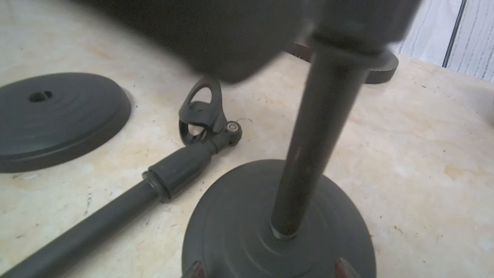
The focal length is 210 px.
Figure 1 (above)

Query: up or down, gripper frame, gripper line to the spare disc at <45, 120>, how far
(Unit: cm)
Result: The spare disc at <45, 120> is 3.2 centimeters up.
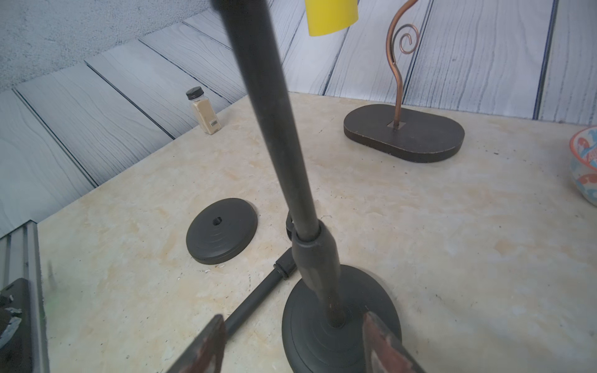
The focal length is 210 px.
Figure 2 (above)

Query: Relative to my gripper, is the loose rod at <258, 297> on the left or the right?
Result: Looks like left.
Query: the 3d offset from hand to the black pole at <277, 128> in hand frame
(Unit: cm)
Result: About 0.6 centimeters to the left, 7.7 centimeters up and 0.5 centimeters forward.
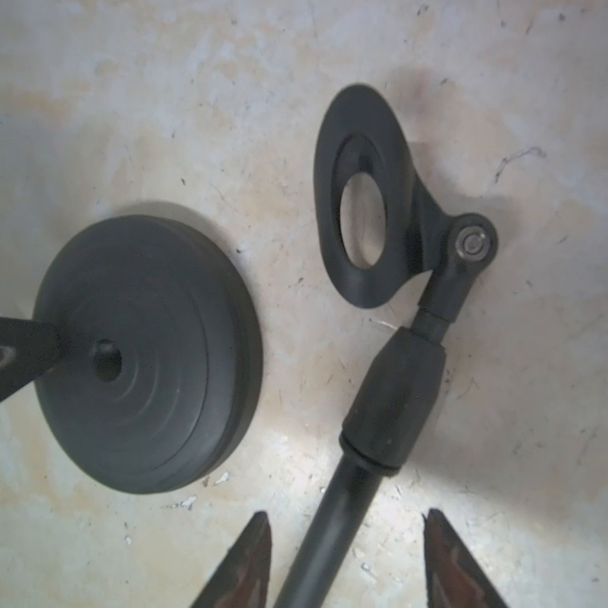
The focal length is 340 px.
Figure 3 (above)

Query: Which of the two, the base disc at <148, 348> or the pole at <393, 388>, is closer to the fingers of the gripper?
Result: The closer one is the pole.
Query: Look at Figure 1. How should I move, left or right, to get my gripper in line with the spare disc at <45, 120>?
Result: Left, that's it.
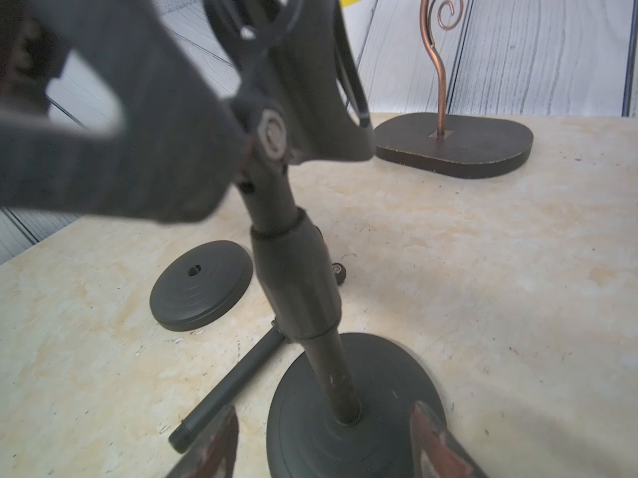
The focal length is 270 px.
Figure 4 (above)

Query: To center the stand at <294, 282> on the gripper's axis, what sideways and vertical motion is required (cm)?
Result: 1.0 centimeters to the left and 4.6 centimeters up in the gripper frame.
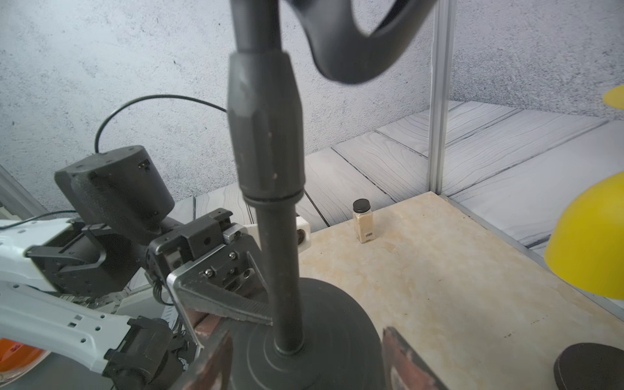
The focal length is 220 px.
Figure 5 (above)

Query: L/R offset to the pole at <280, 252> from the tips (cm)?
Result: It's 1.2 centimeters to the left.
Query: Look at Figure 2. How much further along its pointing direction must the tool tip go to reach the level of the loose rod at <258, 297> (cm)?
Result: 10.1 centimeters along the approach axis.
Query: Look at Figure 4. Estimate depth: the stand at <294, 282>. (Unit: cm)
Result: That's 7.9 centimeters.
